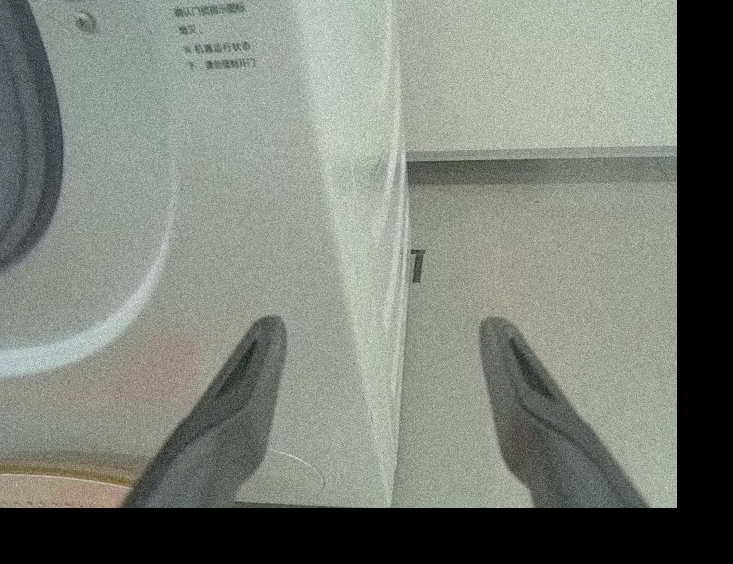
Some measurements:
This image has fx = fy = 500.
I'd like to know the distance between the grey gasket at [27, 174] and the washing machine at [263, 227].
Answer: 0.126 meters
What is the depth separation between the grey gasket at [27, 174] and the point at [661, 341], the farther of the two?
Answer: 0.310 meters
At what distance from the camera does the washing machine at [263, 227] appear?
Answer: 0.245 meters
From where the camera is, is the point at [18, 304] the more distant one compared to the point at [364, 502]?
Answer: No
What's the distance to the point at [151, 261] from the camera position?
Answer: 0.288 meters
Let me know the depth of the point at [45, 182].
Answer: 0.265 meters
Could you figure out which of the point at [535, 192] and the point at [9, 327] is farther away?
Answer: The point at [535, 192]
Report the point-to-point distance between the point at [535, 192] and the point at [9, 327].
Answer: 0.774 meters
